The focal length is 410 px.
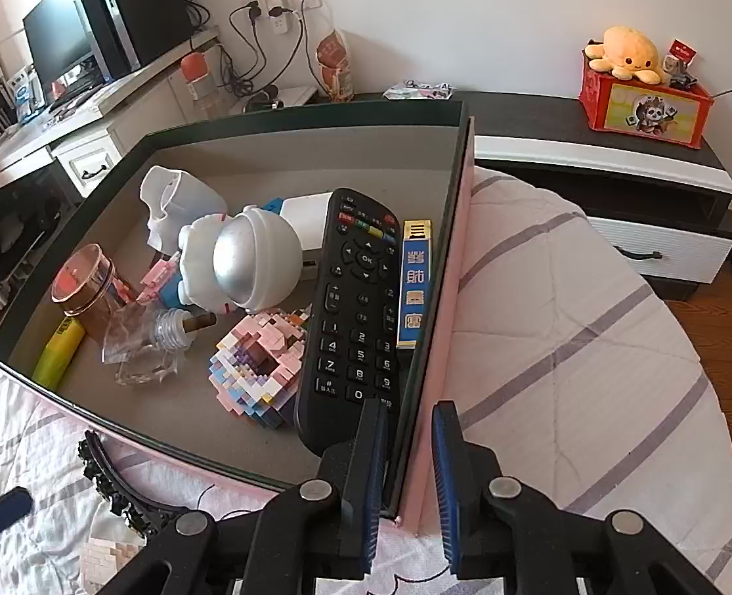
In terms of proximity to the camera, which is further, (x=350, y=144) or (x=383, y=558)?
(x=350, y=144)

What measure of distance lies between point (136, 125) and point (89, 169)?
19.7 centimetres

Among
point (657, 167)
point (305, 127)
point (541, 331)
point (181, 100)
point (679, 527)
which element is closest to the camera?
point (679, 527)

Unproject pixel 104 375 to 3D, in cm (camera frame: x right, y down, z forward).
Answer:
(-17.0, 4.7, 21.8)

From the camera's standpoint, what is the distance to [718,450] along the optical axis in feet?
0.398

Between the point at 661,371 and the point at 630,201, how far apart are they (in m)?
0.853

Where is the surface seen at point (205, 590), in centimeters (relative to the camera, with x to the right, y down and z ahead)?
(-3.0, 5.0, 5.3)

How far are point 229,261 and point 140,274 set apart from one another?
13.7 cm

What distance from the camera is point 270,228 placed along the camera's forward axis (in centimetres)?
18.0

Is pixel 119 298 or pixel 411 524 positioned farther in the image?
pixel 119 298

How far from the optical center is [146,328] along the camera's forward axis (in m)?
0.203

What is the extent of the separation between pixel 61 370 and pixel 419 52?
3.782ft

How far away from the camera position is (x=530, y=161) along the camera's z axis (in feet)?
2.603

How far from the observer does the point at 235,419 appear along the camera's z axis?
0.183m

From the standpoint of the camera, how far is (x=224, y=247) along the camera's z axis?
18.1cm

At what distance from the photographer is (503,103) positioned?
0.973 m

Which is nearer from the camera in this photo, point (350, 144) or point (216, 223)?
point (216, 223)

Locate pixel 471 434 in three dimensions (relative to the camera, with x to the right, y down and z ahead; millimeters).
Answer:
(43, 57, 158)

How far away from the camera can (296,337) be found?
0.582 ft

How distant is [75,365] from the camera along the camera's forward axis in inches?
9.03

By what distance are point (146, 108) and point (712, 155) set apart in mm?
1498

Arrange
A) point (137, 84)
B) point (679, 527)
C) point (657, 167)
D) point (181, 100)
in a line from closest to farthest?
point (679, 527)
point (657, 167)
point (137, 84)
point (181, 100)

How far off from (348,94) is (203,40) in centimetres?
51.6
